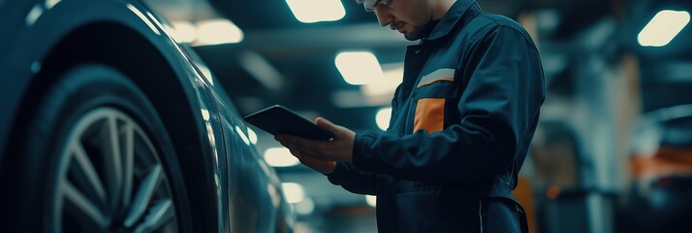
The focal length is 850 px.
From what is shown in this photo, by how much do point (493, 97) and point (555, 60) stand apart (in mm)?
11462

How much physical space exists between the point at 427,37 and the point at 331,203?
836 inches

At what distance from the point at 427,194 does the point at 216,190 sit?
382mm

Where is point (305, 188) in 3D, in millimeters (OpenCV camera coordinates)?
(-1068, 1917, 22656)

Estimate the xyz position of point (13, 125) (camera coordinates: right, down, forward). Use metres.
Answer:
(-0.40, 0.01, 1.03)

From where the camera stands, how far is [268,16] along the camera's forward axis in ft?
29.1

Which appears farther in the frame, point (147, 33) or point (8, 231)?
point (147, 33)

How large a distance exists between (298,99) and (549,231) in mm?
7462

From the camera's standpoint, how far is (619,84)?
9703 millimetres

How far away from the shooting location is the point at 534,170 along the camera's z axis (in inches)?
303

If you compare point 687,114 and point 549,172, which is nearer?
point 687,114

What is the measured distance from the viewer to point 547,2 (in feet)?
29.6

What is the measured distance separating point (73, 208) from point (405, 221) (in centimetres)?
64

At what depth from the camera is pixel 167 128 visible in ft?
4.93

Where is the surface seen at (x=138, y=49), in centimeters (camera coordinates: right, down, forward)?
(-34, -11, 139)

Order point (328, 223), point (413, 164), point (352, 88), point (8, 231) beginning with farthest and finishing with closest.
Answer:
point (328, 223) > point (352, 88) > point (413, 164) > point (8, 231)

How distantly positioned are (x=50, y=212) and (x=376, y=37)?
8.89m

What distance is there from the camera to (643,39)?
9.29 meters

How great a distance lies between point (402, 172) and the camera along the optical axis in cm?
150

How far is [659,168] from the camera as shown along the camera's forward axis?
6.82 m

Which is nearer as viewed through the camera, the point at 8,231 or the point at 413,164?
the point at 8,231

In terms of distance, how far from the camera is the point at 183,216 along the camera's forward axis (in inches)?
58.6

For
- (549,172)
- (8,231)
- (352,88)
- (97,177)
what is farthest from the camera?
(352,88)
